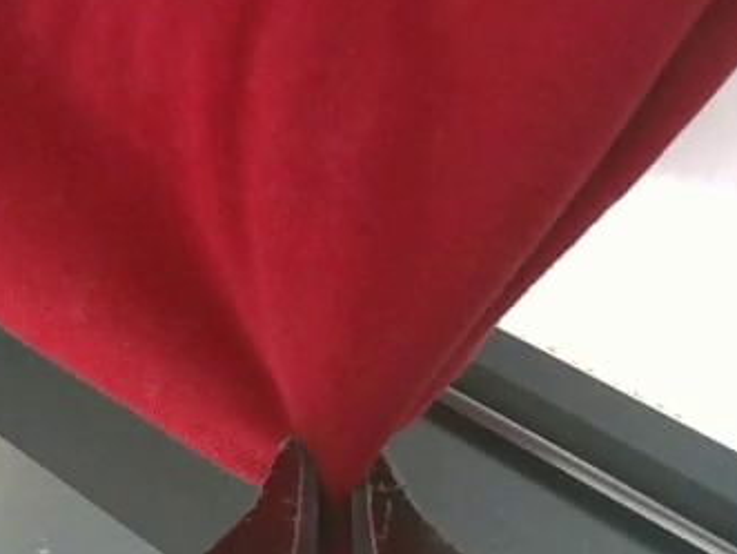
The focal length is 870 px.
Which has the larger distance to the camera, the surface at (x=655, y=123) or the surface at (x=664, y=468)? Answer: surface at (x=664, y=468)
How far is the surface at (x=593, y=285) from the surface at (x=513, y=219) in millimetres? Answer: 73
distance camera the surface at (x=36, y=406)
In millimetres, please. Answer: 362
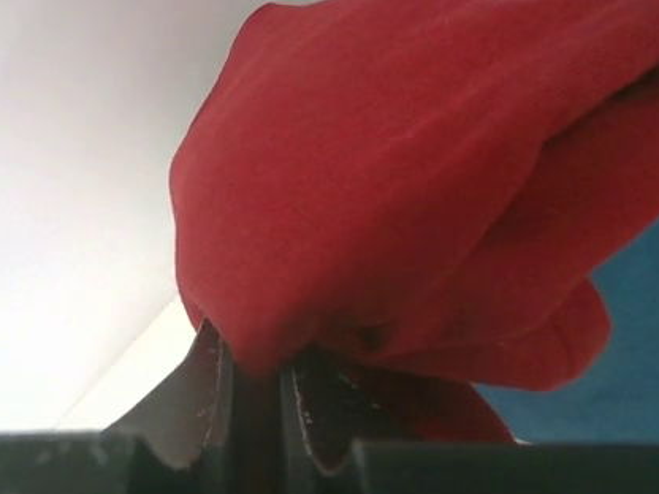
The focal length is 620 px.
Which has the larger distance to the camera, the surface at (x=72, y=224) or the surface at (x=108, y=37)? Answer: surface at (x=72, y=224)
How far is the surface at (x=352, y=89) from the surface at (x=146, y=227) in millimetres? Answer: 343
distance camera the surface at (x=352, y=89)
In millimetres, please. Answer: 124
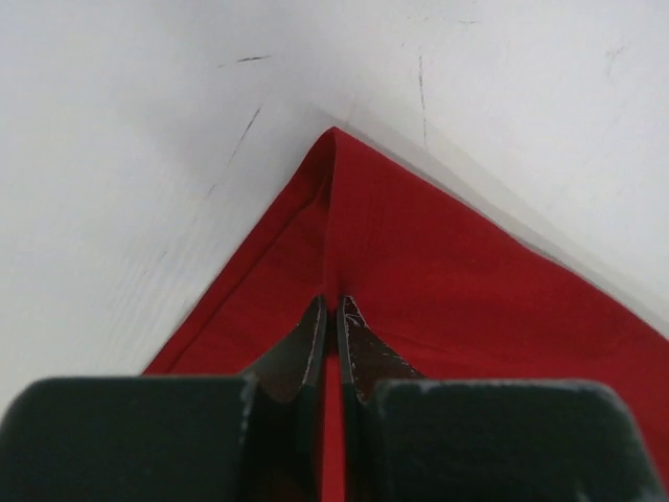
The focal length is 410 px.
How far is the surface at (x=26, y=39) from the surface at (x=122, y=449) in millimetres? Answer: 199
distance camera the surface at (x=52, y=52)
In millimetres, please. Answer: 165
